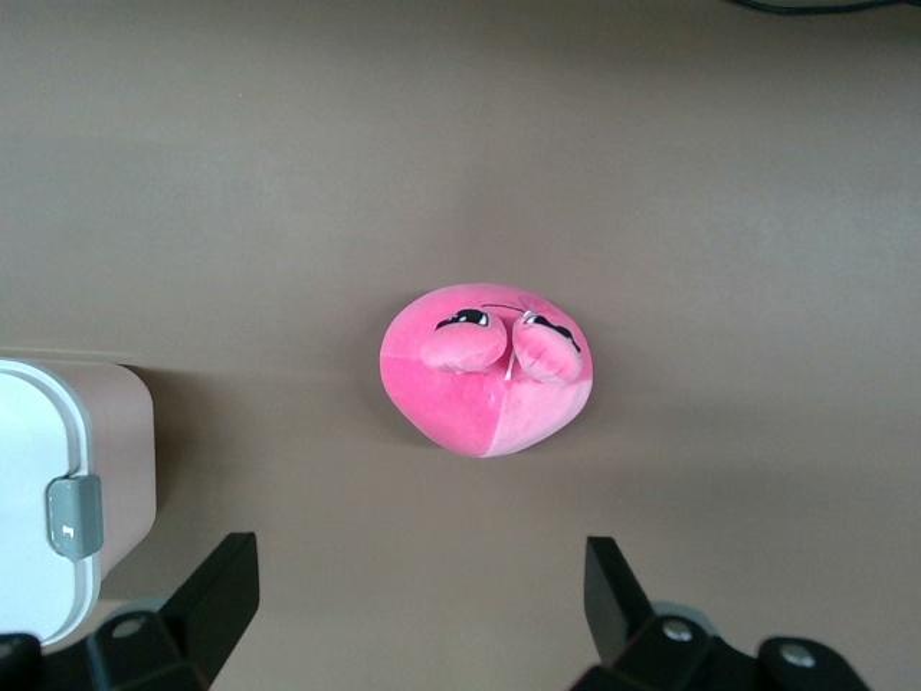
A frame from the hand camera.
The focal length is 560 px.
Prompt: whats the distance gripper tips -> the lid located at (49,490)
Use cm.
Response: 40.4 cm, roughly.

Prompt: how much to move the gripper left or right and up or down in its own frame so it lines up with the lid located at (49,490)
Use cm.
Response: Shift 30.4 cm left and 7.9 cm down.

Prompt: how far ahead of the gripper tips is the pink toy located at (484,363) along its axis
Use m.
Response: About 0.213 m, forward only.

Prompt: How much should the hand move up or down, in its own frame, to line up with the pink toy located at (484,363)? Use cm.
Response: The gripper should go 2.5 cm up.

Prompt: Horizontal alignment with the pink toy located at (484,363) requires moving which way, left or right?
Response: Going by the photo, right.

